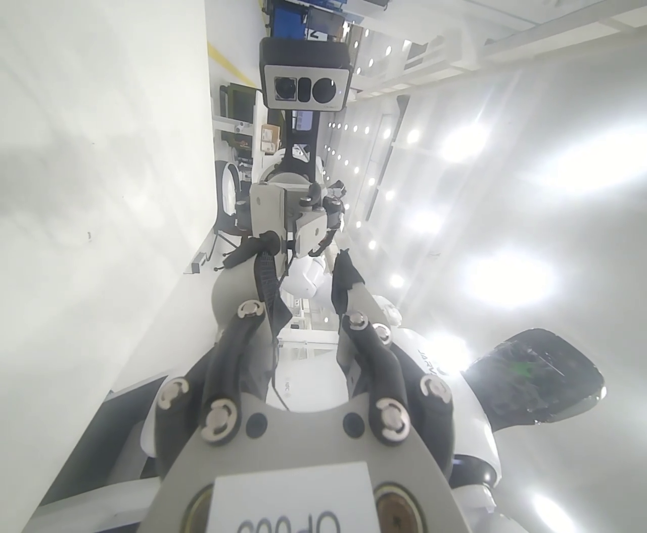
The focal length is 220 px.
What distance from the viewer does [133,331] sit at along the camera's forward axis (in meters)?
0.36

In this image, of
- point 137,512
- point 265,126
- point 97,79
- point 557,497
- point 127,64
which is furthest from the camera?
point 557,497

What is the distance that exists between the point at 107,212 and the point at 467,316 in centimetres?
493.7

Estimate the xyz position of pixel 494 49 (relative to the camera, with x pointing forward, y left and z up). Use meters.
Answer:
(3.653, -2.971, 3.499)

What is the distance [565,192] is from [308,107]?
4.52 m

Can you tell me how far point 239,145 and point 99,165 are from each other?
275.0 centimetres

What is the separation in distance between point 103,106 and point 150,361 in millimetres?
2169

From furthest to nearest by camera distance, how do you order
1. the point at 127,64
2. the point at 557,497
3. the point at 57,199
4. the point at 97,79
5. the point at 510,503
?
the point at 510,503 > the point at 557,497 > the point at 127,64 > the point at 97,79 > the point at 57,199

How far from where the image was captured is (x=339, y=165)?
21.807ft

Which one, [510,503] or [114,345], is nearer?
[114,345]

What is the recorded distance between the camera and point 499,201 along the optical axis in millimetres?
3676

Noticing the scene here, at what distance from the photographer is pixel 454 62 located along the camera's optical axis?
156.26 inches

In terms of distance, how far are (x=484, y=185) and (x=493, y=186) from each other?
150mm

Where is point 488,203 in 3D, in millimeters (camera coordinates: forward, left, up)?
(3819, -3000, 1049)

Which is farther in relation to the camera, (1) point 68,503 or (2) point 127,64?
(1) point 68,503

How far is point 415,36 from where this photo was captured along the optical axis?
161.92 inches

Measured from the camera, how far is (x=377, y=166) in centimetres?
621.7

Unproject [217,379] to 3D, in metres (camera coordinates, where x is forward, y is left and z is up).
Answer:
(0.068, 0.029, -0.035)

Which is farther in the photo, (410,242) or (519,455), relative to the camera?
(410,242)

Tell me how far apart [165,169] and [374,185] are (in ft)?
21.76

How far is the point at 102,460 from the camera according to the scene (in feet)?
1.37

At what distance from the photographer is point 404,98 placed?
5494 millimetres

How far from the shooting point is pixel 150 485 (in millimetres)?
363
